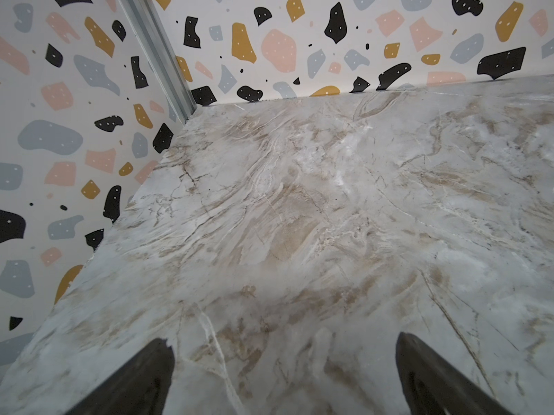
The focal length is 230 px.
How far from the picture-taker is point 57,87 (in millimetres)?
276

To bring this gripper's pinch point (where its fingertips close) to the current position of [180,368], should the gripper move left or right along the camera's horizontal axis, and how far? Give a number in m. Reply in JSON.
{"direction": "left", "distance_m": 0.073}

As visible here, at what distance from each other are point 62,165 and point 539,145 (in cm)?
52.4

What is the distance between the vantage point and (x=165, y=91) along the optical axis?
1.410ft

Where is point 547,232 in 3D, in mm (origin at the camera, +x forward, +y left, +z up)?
(179, -217, -19)

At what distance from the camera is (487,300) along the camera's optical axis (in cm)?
15.6

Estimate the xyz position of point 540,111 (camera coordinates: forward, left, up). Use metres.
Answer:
(0.268, -0.310, 0.106)

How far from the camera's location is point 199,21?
14.85 inches

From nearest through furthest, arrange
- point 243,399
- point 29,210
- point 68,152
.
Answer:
point 243,399
point 29,210
point 68,152

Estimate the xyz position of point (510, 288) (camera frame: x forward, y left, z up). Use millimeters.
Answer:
(159, -167, -54)

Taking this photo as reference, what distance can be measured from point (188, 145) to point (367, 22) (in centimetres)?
31.1

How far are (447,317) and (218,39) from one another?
454mm

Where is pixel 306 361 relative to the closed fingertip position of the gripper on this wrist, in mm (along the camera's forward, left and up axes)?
(61, -17, -45)

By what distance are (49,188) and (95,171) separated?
55 mm

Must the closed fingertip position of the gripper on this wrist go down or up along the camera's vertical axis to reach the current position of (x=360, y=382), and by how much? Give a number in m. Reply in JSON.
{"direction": "down", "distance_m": 0.050}

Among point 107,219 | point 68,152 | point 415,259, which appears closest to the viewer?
point 415,259

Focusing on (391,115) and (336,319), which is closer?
(336,319)

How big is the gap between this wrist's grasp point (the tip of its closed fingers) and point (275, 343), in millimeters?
82

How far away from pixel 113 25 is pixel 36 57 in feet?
0.406

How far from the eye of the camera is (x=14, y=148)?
0.241 metres

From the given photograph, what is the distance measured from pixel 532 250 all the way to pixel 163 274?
30.9 cm

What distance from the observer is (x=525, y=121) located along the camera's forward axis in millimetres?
263

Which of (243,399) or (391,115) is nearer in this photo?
(243,399)

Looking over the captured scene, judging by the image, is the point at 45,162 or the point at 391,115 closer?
the point at 45,162

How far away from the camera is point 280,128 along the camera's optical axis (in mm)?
346

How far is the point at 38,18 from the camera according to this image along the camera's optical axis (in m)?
0.260

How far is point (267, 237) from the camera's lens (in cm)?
22.7
